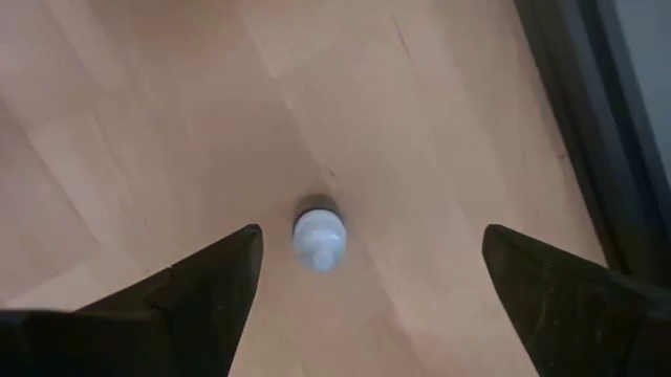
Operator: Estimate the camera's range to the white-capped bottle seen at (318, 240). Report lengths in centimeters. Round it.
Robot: 11 centimetres
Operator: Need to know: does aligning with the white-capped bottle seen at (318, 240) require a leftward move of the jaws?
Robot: yep
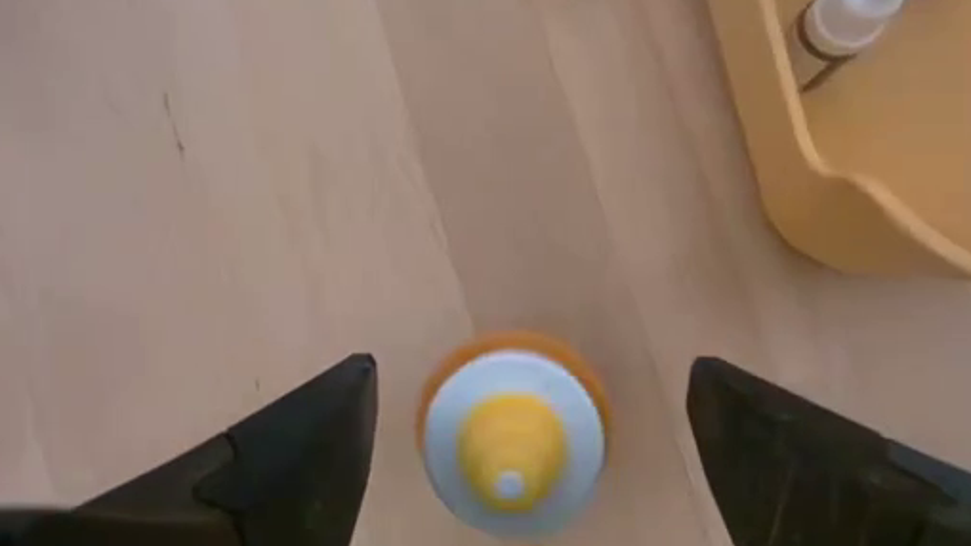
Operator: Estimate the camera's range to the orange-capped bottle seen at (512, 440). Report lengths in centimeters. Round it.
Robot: 8 centimetres
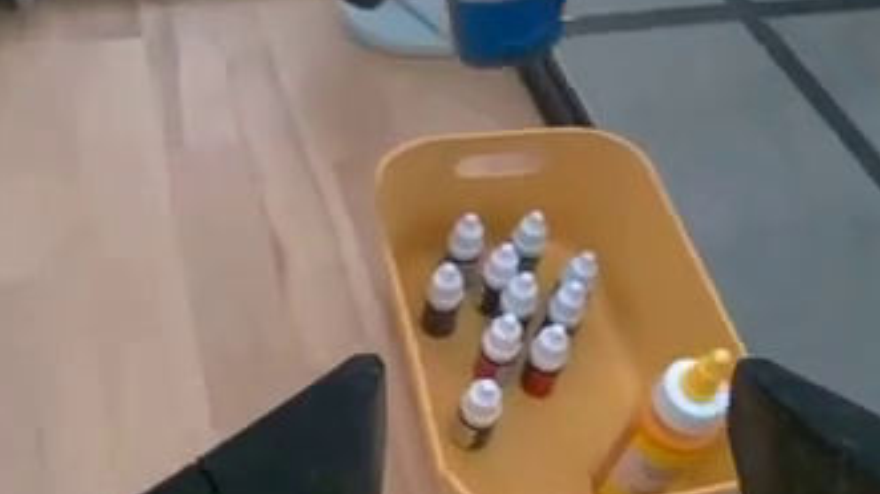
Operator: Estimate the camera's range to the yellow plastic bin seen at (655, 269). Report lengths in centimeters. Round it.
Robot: 44 centimetres
